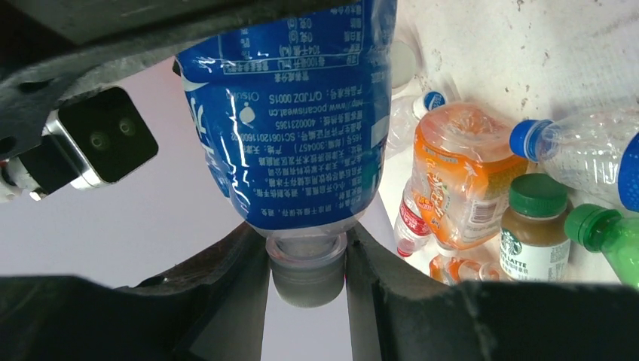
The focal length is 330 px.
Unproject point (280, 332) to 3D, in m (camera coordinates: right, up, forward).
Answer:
(-0.083, -0.335, 0.732)

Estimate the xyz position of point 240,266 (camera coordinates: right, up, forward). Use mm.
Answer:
(-21, -23, 89)

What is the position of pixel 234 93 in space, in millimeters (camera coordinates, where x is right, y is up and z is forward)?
(-20, 22, 77)

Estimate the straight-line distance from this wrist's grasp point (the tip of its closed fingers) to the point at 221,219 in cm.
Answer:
61.8

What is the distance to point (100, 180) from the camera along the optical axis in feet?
0.509

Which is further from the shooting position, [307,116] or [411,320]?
[307,116]

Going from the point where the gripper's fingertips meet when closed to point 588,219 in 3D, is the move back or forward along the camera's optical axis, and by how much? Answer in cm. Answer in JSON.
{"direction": "forward", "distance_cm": 6.9}

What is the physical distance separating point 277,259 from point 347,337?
723 mm

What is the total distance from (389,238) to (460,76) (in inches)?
19.39

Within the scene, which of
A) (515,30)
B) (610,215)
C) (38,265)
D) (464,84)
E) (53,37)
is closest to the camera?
(53,37)

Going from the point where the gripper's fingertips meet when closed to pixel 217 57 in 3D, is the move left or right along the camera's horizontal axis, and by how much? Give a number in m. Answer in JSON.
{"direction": "left", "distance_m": 0.018}

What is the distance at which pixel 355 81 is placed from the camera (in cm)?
8.1

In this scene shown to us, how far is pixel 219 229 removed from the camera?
72.6 centimetres

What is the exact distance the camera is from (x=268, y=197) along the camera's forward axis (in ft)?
0.291

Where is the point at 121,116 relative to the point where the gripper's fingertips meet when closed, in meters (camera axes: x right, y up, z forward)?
(-0.098, 0.053, 0.020)

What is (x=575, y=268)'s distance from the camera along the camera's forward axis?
0.291m

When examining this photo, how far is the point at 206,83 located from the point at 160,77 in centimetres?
75.8

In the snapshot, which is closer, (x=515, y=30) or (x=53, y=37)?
(x=53, y=37)

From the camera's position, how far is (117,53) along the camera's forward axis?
2.69 inches

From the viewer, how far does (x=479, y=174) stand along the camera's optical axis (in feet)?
0.926

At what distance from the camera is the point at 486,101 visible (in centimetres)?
32.1

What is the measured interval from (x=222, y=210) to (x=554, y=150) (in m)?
0.632

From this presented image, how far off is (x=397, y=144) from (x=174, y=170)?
19.66 inches

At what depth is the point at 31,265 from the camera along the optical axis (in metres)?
0.673

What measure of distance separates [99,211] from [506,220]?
2.481 ft

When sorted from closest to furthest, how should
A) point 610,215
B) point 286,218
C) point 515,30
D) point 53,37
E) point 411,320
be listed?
1. point 411,320
2. point 53,37
3. point 286,218
4. point 610,215
5. point 515,30

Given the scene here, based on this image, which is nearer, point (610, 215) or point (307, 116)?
point (307, 116)
